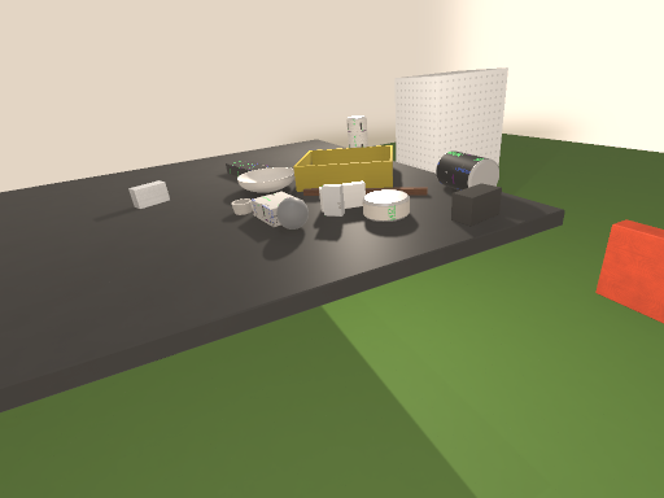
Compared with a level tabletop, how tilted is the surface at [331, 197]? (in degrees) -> 90
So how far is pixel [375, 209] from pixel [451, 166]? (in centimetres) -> 21.2
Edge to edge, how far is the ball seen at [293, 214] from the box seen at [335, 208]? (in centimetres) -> 4.5
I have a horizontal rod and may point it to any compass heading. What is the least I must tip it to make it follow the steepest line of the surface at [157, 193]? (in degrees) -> 90
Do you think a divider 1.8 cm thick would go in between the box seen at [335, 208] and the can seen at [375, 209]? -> Yes.
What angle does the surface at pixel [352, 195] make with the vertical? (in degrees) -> 0
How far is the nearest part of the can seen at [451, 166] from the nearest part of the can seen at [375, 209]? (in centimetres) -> 12.0
